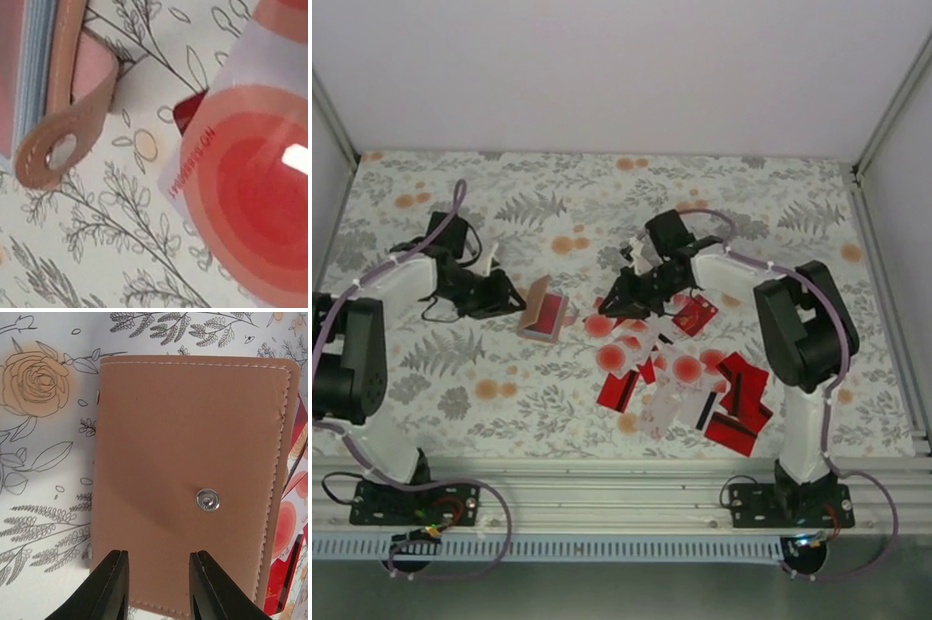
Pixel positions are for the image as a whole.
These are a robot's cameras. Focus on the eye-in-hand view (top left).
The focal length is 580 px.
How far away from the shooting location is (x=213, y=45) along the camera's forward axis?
12.9 cm

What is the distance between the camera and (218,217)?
145mm

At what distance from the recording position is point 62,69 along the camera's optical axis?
0.538 feet

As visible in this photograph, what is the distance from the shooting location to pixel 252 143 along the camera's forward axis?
130mm

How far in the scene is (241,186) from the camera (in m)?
0.14

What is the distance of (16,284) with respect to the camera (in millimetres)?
255

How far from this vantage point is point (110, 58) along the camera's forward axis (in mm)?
152

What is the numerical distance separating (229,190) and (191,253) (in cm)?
2.8

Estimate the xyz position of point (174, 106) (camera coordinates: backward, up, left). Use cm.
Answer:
(-14.5, 1.2, -0.5)

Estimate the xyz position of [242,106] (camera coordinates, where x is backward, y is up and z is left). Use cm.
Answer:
(-12.8, 1.0, -1.9)

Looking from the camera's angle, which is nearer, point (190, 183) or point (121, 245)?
point (190, 183)

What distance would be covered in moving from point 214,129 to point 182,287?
0.05m

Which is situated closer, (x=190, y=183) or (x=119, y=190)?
(x=190, y=183)

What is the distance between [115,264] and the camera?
189mm

